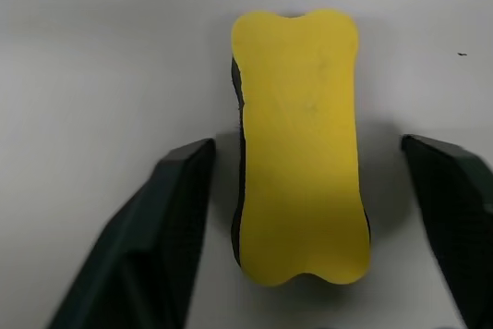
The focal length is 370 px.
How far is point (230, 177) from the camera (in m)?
0.111
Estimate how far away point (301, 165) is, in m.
0.088
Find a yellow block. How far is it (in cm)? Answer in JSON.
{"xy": [303, 225], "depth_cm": 8.6}
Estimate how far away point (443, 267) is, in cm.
8.3
